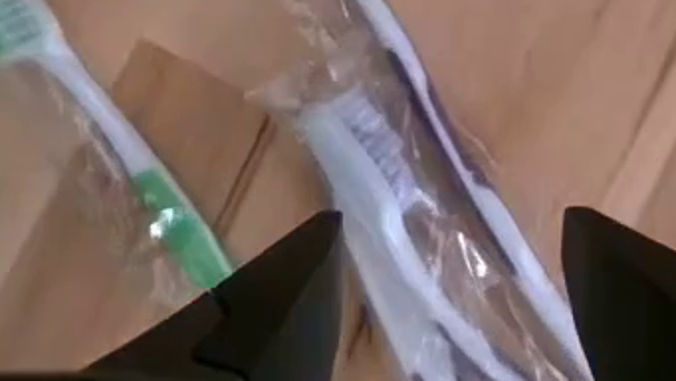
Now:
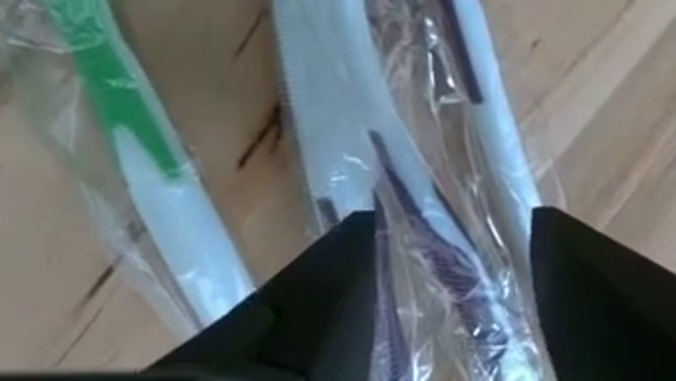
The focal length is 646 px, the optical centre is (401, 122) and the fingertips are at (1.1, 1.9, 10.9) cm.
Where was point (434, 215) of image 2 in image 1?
[502, 371]
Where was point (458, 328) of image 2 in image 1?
out of view
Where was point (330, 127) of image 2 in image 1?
[405, 322]
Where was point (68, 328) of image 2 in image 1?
out of view
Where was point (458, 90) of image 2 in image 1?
[496, 273]
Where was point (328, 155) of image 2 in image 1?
[408, 343]
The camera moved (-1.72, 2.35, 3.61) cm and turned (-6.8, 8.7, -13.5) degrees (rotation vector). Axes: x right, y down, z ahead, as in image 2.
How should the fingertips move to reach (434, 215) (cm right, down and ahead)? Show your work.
Match in image 1: (502, 371)
Lens distortion: small
With the camera's turn undone = (502, 371) rotated by (6.8, -8.7, 13.5) degrees = (353, 290)
Parallax in x = 353 - 434 = -81 px
Pixels from centre = 353 - 401 = -48 px
Depth = (focal length · move right - pixels from centre · move ahead) / parallax = (646 · (-1.72) - (-48) · 3.61) / (-81) = (-1111.12 - (-173.28)) / (-81) = -937.84 / (-81) = 11.6 cm
Right of the camera = (x - centre x) · depth / focal length = (434 - 401) · 11.6 / 646 = 0.6 cm
Down from the camera = (y - centre y) · depth / focal length = (215 - 122) · 11.6 / 646 = 1.7 cm
From the fingertips = (right, down, depth) - fingertips = (0.6, 1.7, 11.6) - (1.1, 1.9, 10.9) = (-0.5, -0.2, 0.7) cm
Between the fingers? maybe
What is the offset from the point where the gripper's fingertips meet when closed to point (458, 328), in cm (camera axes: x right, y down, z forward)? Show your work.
Match in image 1: out of view, so can't triangulate
Estimated depth ≈ 12.9 cm
Right of the camera = (x - centre x) · depth / focal length = (458 - 401) · 12.9 / 646 = 1.1 cm
Down from the camera = (y - centre y) · depth / focal length = (328 - 122) · 12.9 / 646 = 4.1 cm
From the fingertips = (right, down, depth) - fingertips = (1.1, 4.1, 12.9) - (1.1, 1.9, 10.9) = (0.0, 2.2, 2.0) cm
Between the fingers? no
